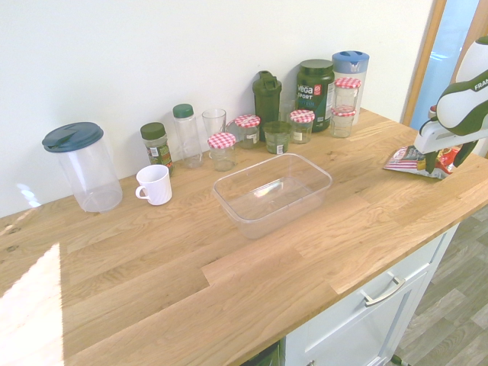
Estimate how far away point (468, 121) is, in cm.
52.5
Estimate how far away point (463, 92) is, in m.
0.522
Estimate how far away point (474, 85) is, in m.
0.498
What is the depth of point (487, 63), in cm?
56.4
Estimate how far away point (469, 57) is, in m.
0.588
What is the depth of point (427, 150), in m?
0.725
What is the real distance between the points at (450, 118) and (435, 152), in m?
0.220
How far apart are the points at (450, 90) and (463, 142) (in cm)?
24.0
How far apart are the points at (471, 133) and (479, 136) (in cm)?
23.3
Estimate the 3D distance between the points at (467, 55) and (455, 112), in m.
0.150
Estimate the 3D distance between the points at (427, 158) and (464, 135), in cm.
24.1
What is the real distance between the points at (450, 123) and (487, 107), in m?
0.073
